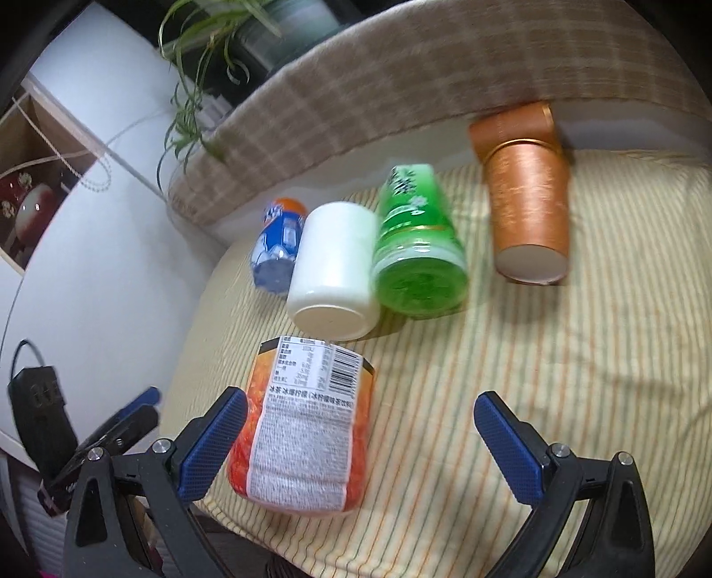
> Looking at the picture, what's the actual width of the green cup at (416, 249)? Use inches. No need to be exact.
2 in
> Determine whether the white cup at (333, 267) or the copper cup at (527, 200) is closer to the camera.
the copper cup
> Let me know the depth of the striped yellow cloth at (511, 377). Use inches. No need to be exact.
6 in
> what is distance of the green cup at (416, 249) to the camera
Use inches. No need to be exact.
6 in
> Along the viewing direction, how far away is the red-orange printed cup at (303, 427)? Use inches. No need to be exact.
5 in
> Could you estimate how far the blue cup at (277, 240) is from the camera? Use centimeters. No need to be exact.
28 cm
